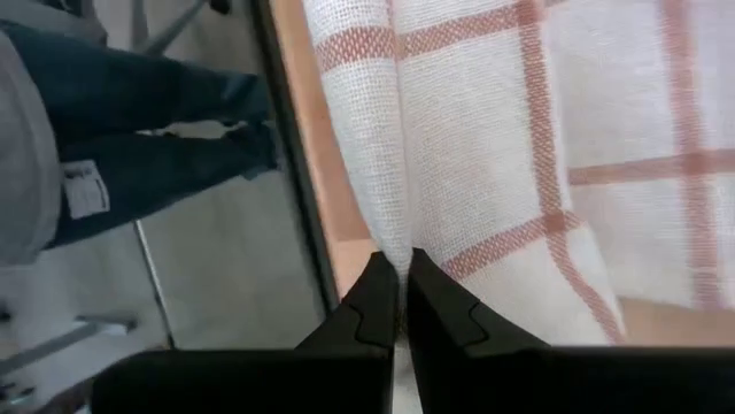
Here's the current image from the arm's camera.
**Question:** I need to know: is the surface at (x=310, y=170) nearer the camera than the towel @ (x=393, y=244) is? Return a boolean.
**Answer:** False

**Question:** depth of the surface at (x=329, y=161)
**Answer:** 19.5 centimeters

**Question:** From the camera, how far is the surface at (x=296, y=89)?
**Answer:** 19.5 centimeters

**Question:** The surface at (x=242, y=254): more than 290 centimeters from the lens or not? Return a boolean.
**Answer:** False

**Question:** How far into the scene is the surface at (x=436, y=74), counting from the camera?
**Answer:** 13.0 centimeters

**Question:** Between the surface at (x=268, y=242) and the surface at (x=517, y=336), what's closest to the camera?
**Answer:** The surface at (x=517, y=336)

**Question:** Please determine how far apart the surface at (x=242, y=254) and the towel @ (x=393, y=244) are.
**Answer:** 123.9 centimeters

